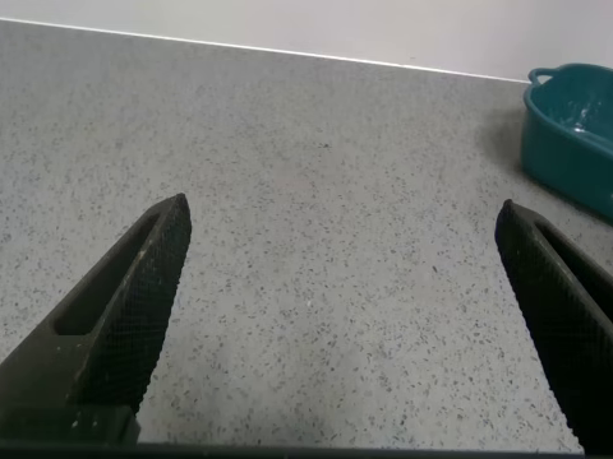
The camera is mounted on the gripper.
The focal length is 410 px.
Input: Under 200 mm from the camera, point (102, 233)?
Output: no
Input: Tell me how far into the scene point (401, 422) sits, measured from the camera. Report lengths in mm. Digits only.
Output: 258
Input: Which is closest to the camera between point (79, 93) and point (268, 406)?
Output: point (268, 406)
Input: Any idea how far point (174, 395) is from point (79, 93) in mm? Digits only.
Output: 395
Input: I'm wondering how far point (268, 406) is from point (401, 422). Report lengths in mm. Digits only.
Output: 84
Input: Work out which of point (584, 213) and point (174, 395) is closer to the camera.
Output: point (174, 395)
